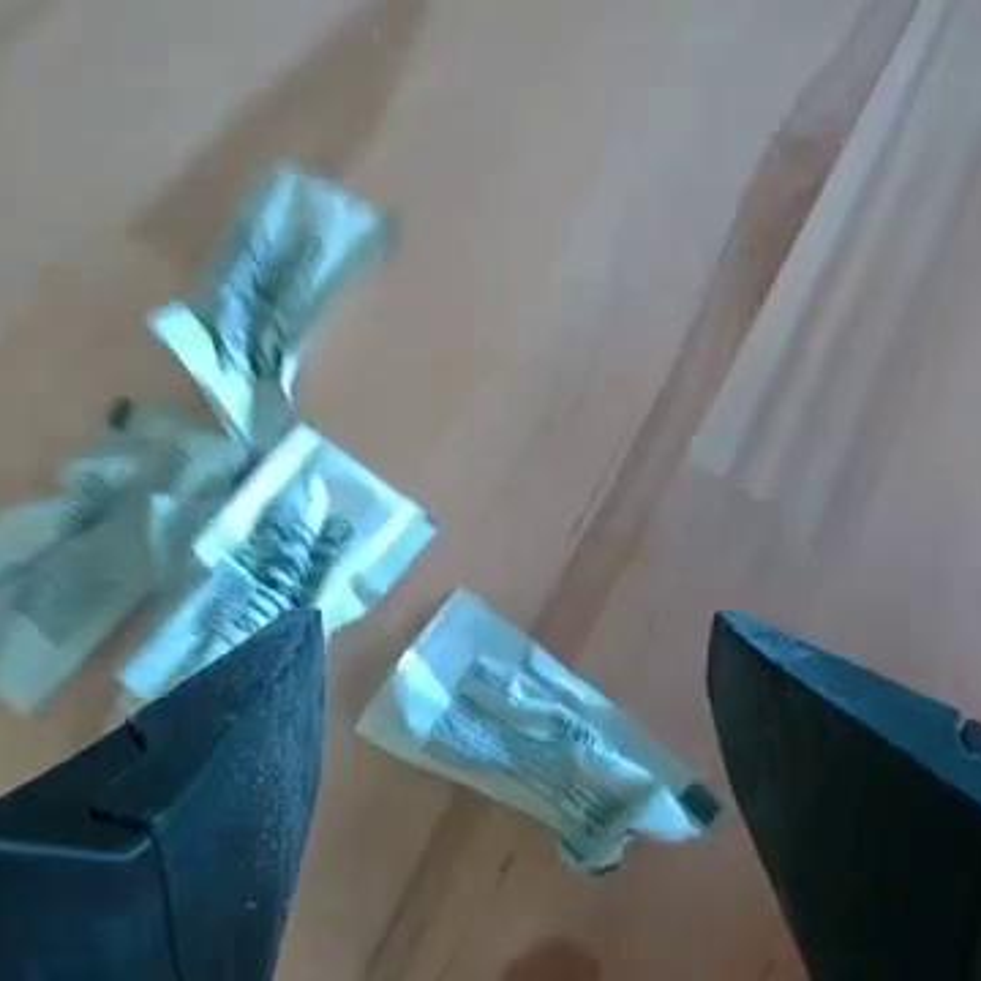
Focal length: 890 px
Before approaching the packet at (480, 712), the arm must first move zero centimetres to the left and four centimetres down.
The remaining forward travel before the fingers are even with the packet at (480, 712) is four centimetres.
